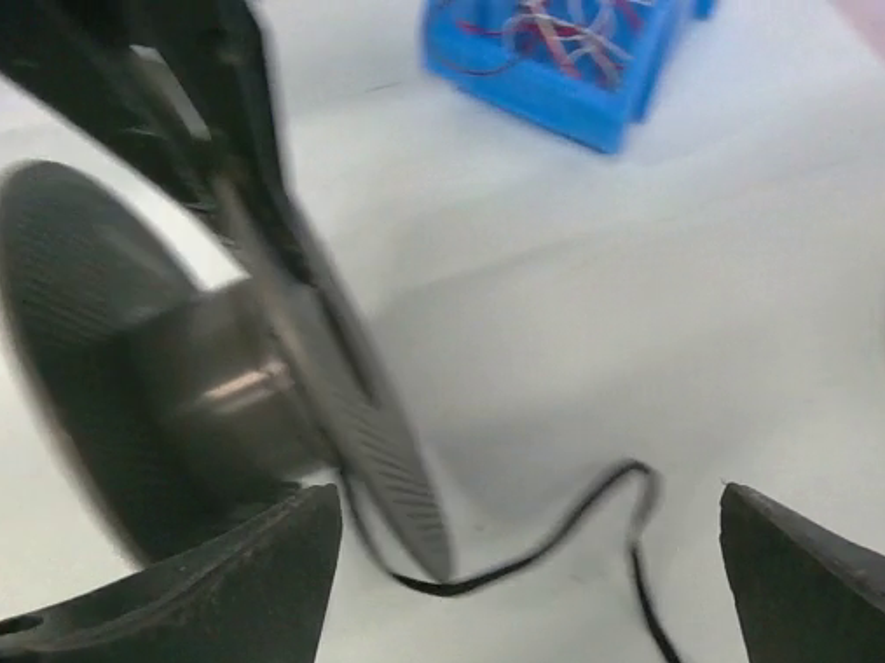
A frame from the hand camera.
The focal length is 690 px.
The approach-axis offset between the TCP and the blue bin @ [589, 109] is 35.2 cm.
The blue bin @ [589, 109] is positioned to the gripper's right.
